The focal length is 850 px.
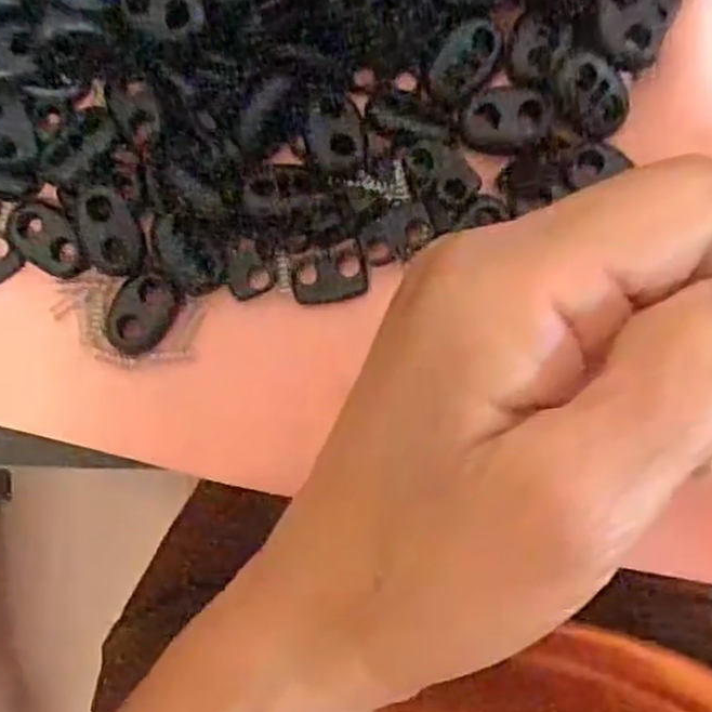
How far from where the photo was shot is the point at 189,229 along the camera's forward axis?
0.206 meters

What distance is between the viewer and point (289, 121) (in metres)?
0.205

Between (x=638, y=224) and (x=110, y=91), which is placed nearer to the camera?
(x=638, y=224)

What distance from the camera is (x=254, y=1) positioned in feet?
0.658

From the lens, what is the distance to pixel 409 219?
0.205 m

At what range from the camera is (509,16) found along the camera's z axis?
0.207 m

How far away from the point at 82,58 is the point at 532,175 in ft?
0.356

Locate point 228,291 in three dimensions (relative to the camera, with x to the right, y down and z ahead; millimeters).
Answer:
(-31, -15, 209)

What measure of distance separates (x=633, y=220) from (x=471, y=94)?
7.5cm

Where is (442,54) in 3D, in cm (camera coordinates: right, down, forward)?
(1.9, -6.8, 20.5)

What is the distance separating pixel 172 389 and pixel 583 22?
5.03 inches

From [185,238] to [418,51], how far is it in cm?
6.9

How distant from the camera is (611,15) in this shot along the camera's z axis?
0.685 feet

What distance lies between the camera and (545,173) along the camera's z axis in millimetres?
210

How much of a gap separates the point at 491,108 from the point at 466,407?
9.7 centimetres

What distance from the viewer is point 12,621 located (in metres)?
0.209

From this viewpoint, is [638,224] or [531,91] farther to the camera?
[531,91]

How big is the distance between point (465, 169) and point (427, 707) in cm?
17.4

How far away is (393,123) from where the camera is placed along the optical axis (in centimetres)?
20.5

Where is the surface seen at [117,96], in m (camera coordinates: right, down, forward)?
(-0.056, -0.061, 0.204)

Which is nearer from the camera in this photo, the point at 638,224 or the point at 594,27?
the point at 638,224
